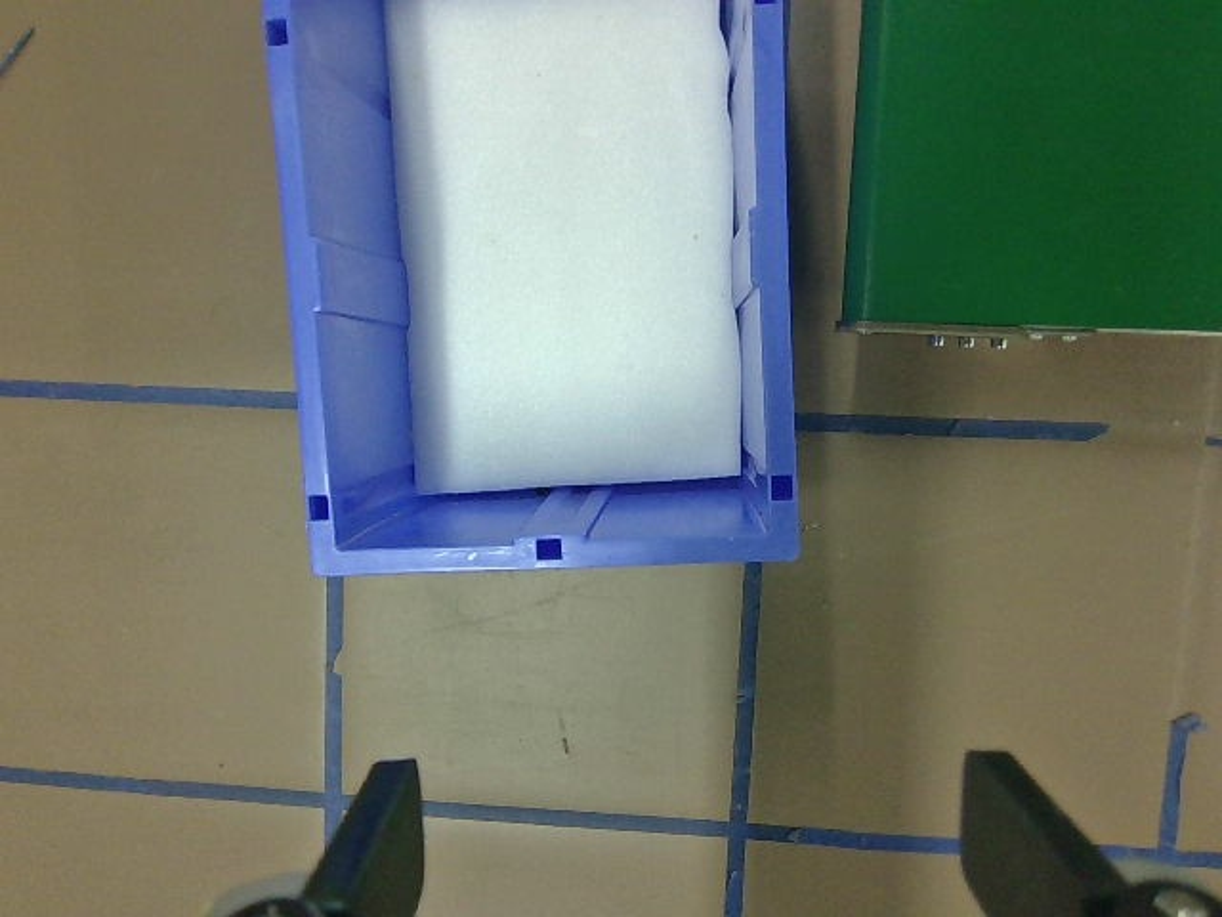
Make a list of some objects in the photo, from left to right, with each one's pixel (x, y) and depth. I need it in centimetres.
blue plastic bin: [348, 285], 38.9 cm
white foam block: [566, 167], 44.7 cm

